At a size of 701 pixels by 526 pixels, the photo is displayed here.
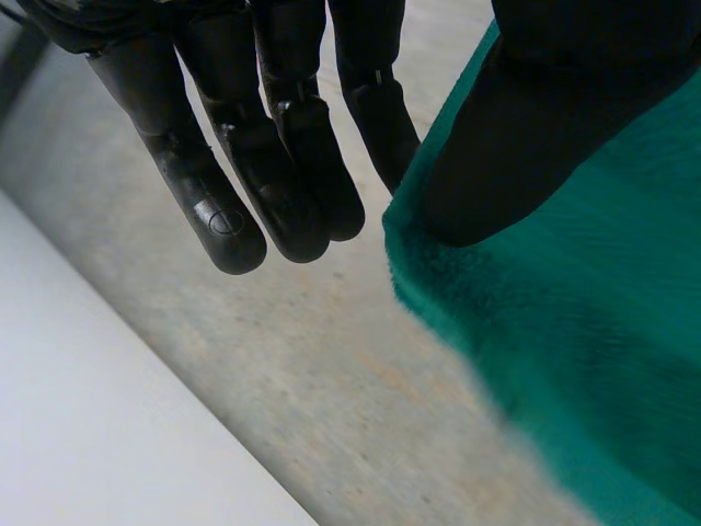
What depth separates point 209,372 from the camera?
2.258 feet

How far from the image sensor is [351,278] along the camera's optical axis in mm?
632

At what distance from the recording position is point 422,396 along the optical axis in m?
0.565

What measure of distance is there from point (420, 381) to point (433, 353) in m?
0.041

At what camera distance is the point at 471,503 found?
51.8 centimetres

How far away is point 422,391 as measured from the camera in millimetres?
566

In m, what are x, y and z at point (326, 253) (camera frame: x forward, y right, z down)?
(0.653, -0.037, -0.020)

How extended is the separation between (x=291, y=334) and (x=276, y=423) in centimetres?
13.1

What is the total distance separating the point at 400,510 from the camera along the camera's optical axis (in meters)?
0.547

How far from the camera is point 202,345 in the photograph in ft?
2.303

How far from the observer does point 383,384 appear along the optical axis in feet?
1.922

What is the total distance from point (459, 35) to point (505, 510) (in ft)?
2.063

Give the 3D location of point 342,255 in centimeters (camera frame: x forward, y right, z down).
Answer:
(64.4, -1.4, -1.6)

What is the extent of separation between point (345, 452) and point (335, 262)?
0.876ft
